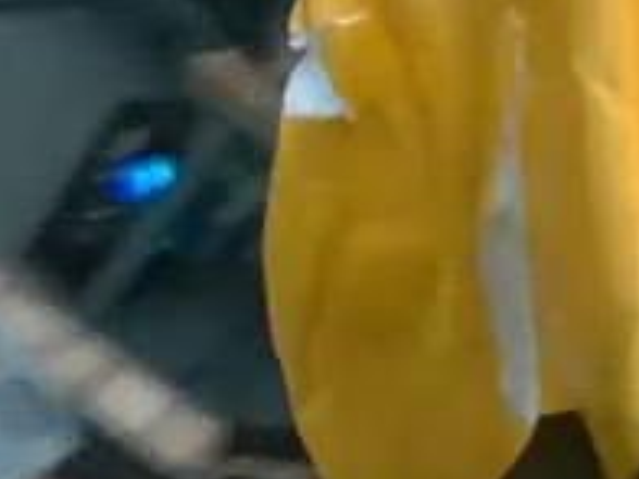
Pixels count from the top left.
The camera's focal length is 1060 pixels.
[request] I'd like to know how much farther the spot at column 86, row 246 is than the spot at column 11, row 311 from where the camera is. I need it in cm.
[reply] About 186.9 cm.
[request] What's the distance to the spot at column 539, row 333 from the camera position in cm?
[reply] I'd estimate 11.2 cm.
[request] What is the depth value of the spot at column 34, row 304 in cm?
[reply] Roughly 95.4 cm from the viewpoint.
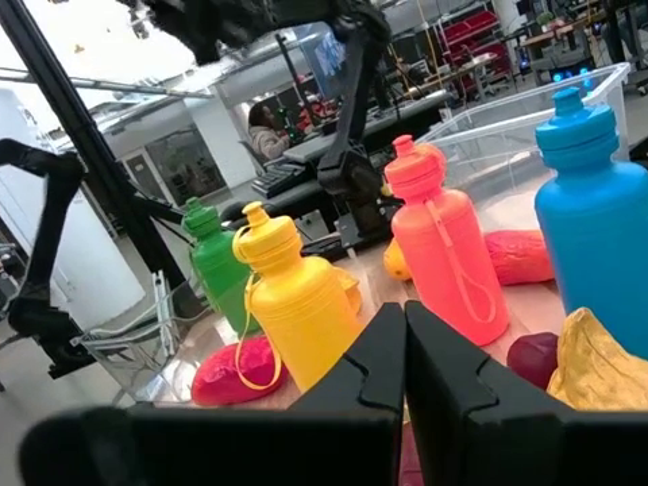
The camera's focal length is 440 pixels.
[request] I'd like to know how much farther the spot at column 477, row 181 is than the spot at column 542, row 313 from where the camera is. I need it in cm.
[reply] About 18.5 cm.
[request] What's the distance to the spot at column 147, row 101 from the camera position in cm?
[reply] I'd estimate 529.3 cm.
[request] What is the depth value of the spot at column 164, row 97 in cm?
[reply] Roughly 532.2 cm from the viewpoint.
